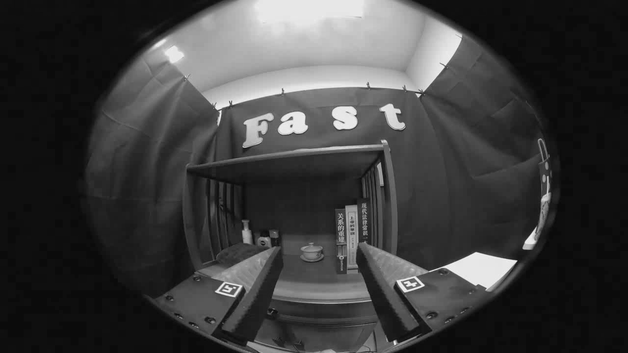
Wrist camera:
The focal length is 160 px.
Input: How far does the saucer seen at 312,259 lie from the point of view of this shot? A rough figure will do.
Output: 550 millimetres
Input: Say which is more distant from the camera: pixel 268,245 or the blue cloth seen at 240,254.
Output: pixel 268,245
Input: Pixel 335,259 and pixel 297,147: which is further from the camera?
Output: pixel 297,147
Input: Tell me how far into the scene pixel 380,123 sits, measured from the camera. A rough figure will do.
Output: 1152 millimetres
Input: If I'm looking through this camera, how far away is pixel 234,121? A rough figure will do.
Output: 1485 millimetres
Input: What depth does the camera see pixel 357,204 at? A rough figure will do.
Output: 448 millimetres
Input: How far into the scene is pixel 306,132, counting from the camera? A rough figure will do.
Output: 1294 millimetres
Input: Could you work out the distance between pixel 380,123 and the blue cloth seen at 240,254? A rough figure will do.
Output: 1343 millimetres
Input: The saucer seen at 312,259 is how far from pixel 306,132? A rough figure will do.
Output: 1110 millimetres
